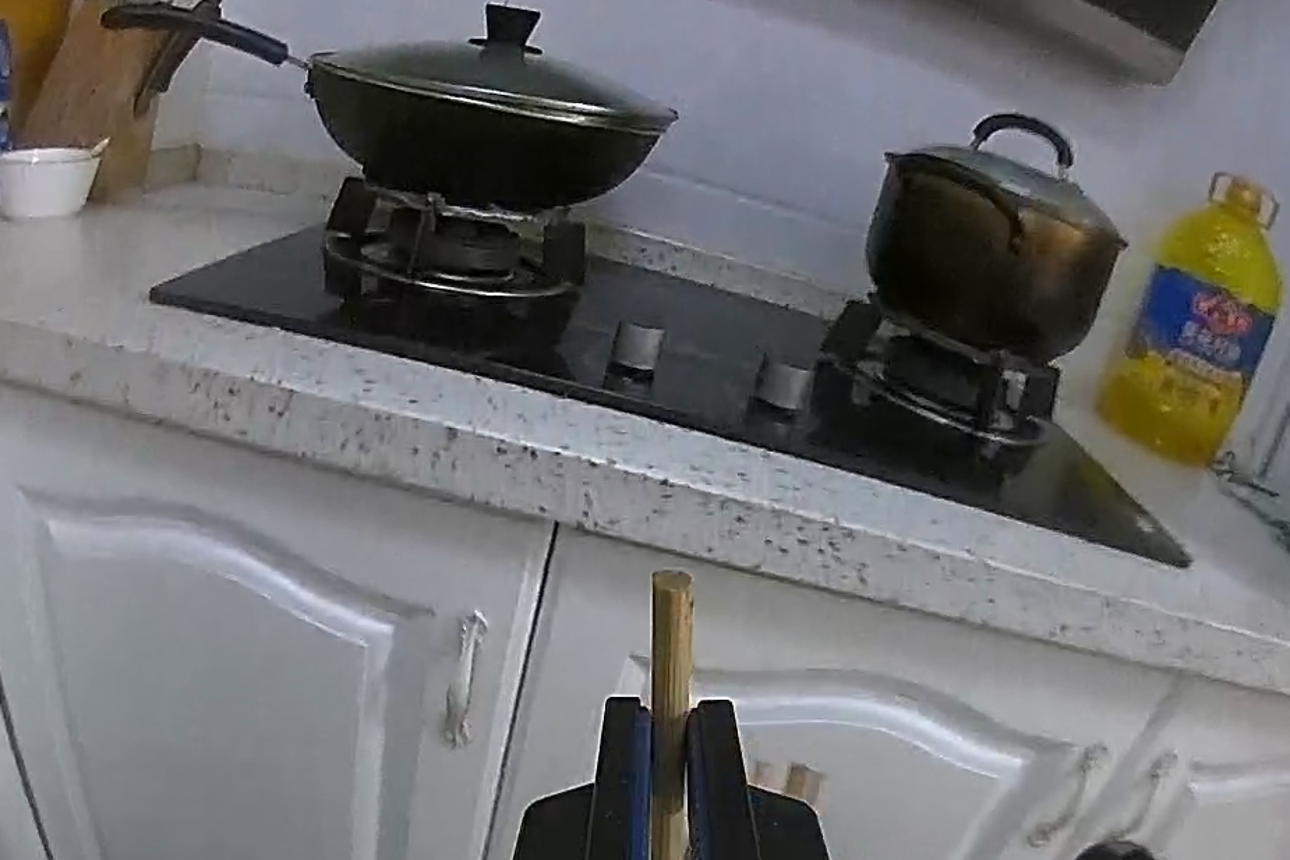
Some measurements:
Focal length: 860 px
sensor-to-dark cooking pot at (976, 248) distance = 60.9 centimetres
